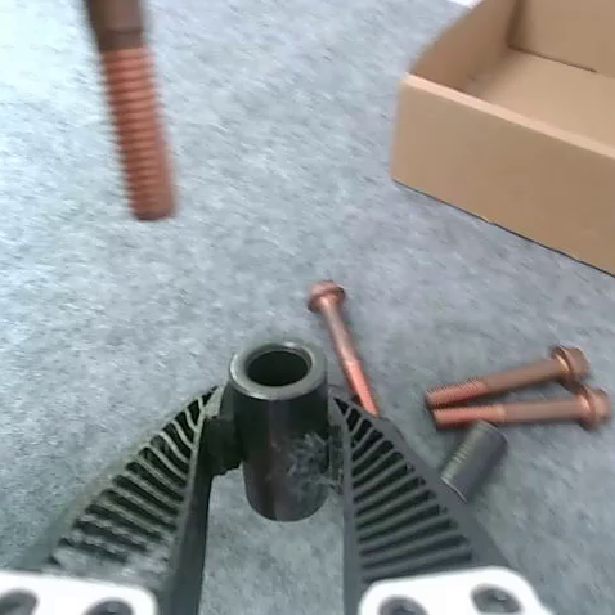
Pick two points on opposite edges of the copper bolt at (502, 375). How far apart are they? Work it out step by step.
True span: about 6.7 cm
Endpoints: (438, 387), (587, 361)
Apparent span = sqrt((587 - 438)^2 + (387 - 361)^2) = 151 px
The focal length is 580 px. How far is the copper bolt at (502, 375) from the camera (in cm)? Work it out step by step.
Distance from the camera = focal length * true span / apparent span = 580 * 6.7 / 151 = 25.7 cm
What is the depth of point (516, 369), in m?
0.266
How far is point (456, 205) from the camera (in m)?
0.338
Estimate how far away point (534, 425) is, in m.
0.260
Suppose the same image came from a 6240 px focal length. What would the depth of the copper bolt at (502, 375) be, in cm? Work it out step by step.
Distance from the camera = focal length * true span / apparent span = 6240 * 6.7 / 151 = 276.9 cm
